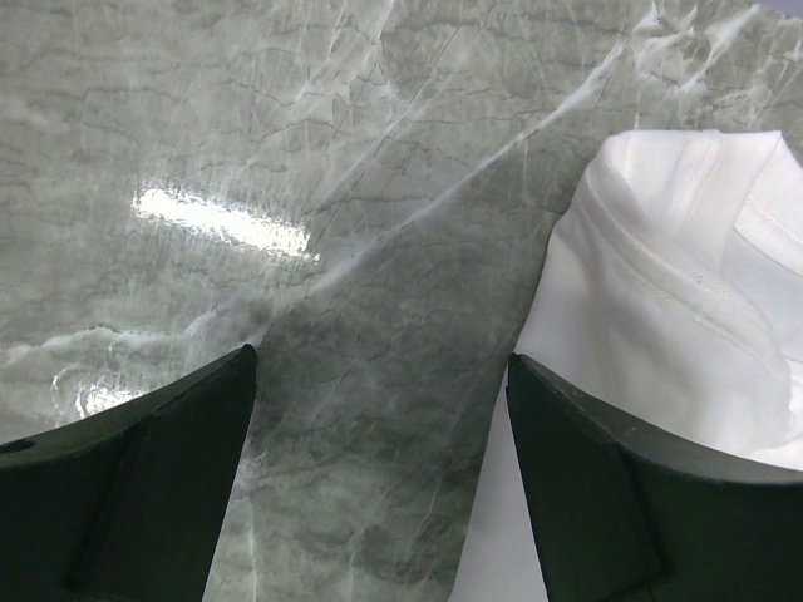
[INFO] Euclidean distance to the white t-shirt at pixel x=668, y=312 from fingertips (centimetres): 8.9
